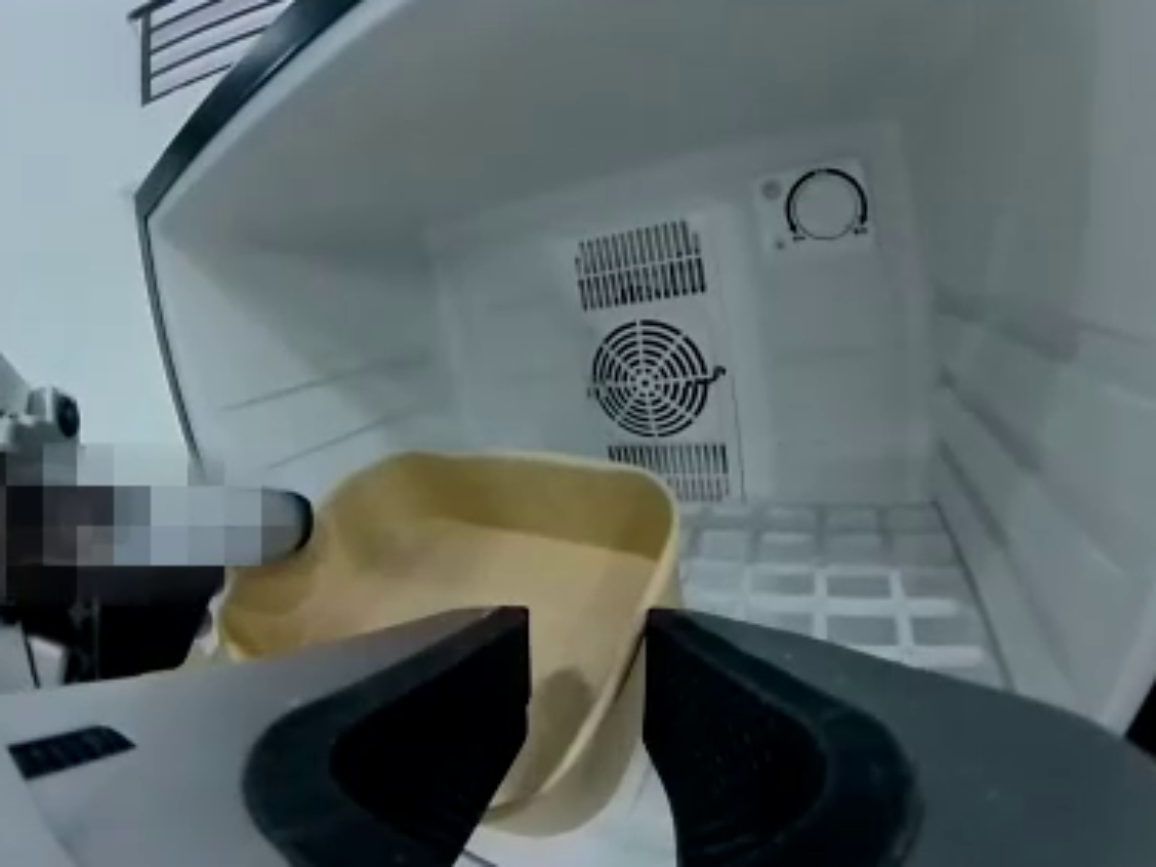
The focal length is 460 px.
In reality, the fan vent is 80 mm wide.
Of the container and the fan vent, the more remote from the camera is the fan vent.
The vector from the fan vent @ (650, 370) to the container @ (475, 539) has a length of 167 mm.
